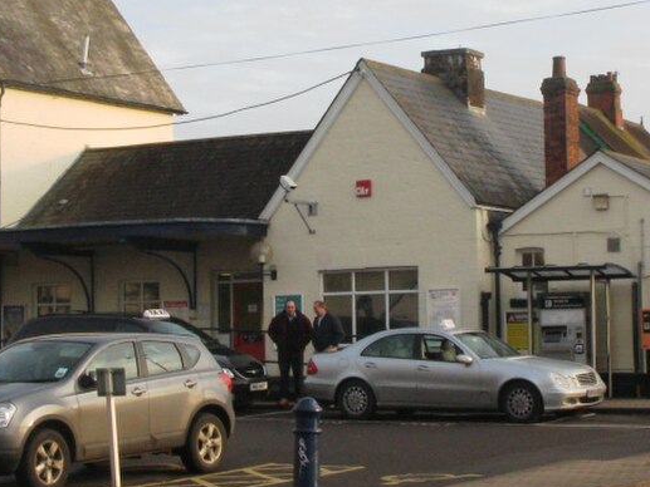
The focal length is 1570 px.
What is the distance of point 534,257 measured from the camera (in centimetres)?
2926

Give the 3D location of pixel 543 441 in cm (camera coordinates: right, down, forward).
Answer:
(280, 254, 2024)

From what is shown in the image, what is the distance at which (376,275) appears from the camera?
30673 mm

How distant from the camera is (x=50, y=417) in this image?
15589 millimetres

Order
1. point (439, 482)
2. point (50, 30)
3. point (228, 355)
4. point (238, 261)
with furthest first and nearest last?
1. point (50, 30)
2. point (238, 261)
3. point (228, 355)
4. point (439, 482)

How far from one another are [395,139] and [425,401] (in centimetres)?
752

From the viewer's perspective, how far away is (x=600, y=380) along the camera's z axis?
24.4 m

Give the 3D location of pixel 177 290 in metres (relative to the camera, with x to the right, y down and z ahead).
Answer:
(-3.14, 1.01, 33.41)

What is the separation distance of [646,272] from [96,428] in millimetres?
14132

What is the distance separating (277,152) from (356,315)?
4946 mm

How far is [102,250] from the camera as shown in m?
34.2

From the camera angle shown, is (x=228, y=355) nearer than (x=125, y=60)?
Yes

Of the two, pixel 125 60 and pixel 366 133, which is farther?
pixel 125 60

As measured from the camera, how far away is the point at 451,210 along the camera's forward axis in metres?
29.6

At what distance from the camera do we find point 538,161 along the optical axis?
113ft

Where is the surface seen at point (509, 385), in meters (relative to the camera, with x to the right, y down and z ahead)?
(2.76, 2.13, 23.55)

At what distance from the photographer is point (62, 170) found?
123ft

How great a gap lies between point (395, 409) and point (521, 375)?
104 inches

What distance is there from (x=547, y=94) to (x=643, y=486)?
17.4 m

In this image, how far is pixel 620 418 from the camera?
23.9m

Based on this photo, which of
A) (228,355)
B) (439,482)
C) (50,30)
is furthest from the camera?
(50,30)

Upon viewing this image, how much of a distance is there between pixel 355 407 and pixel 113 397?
10.1m
